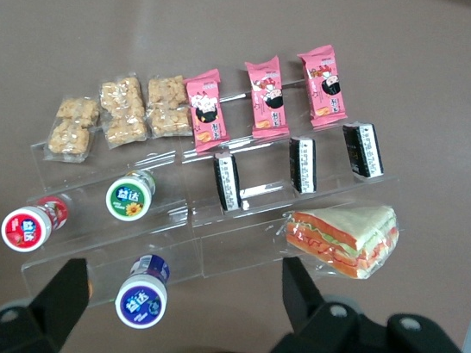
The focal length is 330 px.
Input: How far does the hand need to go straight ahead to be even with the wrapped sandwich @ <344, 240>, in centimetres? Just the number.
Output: 21.4
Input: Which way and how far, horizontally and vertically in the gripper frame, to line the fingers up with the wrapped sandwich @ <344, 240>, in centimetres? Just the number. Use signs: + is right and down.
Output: (+16.3, +8.2)
